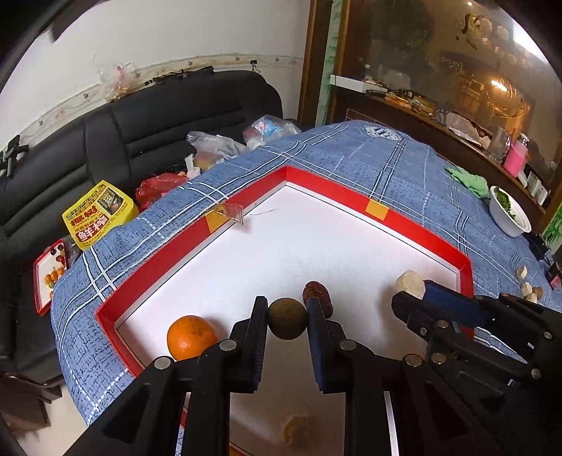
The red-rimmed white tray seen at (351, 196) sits 9.3 inches from the camera.
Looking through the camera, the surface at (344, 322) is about 6.1 inches away.
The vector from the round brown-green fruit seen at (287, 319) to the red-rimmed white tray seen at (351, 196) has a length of 7.1 inches.
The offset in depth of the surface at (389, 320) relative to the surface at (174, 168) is -25.0 inches.
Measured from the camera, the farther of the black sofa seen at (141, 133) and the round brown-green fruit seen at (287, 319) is the black sofa.
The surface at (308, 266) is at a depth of 7.4 inches.
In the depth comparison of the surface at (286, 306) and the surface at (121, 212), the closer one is the surface at (286, 306).
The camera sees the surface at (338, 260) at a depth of 7.7 inches.
